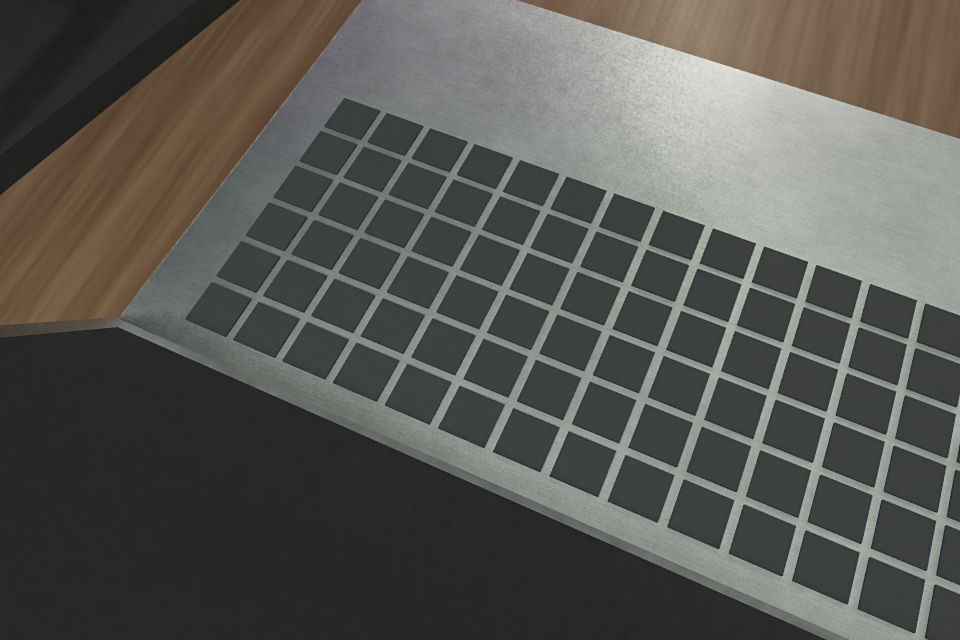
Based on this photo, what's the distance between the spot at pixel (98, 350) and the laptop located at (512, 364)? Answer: About 12.6 centimetres
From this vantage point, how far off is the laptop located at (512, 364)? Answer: About 27.6 centimetres
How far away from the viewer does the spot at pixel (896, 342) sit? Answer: About 28.1 centimetres
